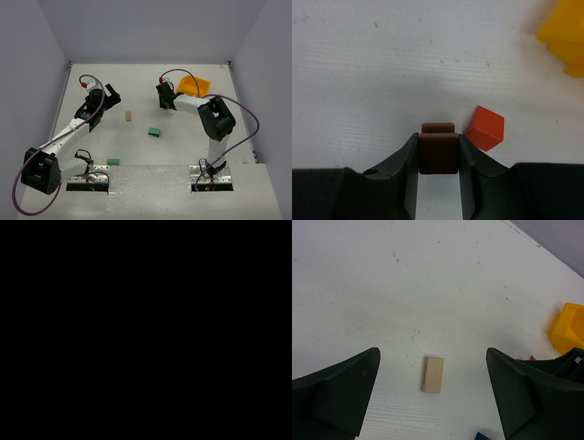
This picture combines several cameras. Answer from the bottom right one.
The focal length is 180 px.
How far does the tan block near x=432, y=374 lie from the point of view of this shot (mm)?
299 mm
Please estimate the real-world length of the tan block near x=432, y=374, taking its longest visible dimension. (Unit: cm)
6.0 cm
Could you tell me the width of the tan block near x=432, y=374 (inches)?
1.3 in
